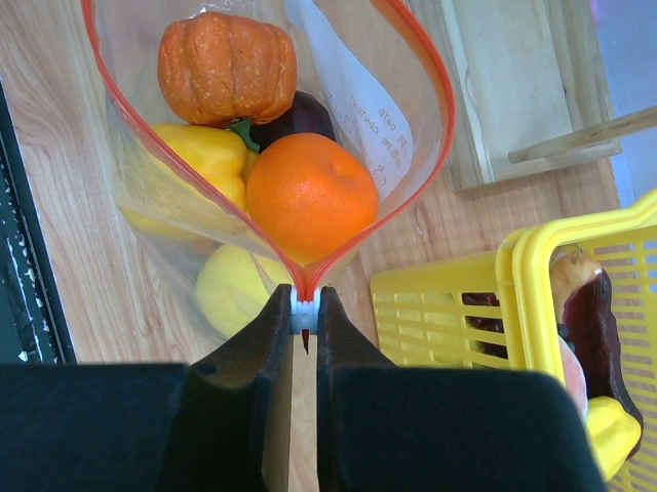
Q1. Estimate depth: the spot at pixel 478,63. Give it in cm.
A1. 49.2 cm or so.

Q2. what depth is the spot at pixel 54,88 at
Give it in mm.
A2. About 329 mm.

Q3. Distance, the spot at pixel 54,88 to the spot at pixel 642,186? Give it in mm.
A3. About 728 mm apart.

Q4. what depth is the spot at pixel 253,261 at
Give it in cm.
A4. That's 22.7 cm.

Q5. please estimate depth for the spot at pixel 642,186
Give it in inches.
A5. About 22.5 in.

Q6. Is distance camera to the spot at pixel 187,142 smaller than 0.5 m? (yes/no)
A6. yes

